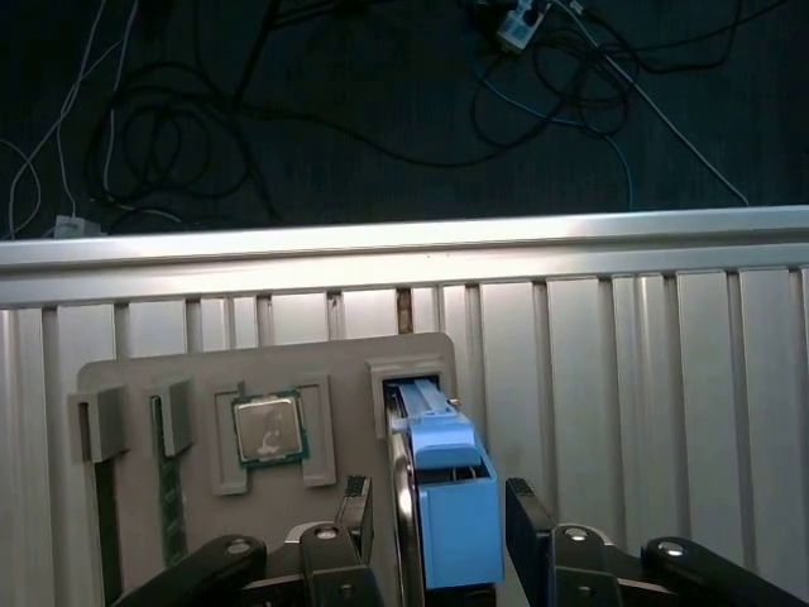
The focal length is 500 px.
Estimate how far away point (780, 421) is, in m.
0.298
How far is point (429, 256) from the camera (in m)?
0.291
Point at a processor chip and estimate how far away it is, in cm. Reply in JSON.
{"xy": [271, 433], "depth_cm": 26.2}
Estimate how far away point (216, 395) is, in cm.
26.5
